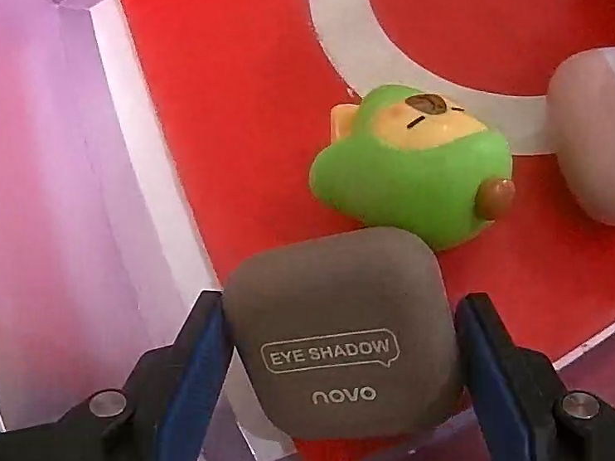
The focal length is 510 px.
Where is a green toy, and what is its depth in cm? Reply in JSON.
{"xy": [408, 159], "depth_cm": 11.4}
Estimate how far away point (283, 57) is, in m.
0.166
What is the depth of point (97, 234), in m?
0.147
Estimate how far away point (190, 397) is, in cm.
8.4
